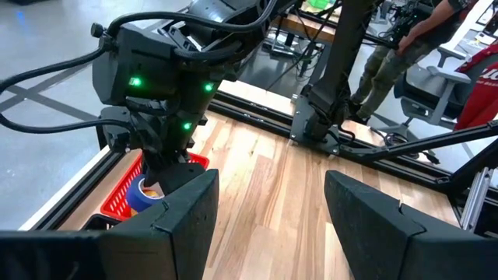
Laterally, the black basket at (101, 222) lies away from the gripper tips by 0.216m left.
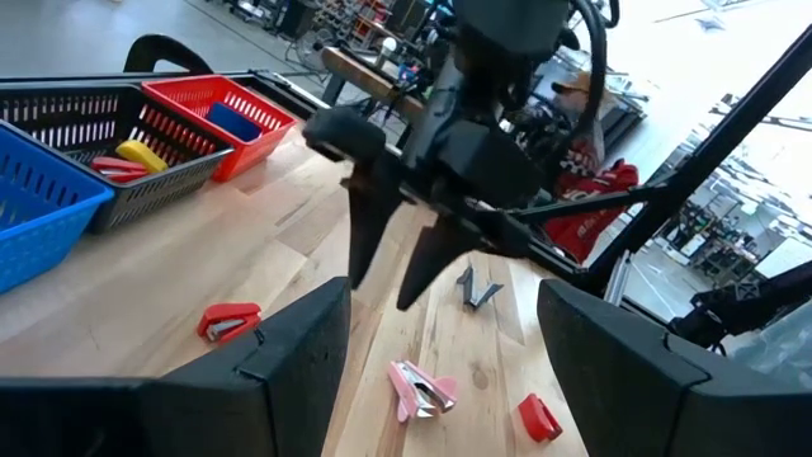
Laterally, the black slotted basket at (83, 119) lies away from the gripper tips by 0.280m left.
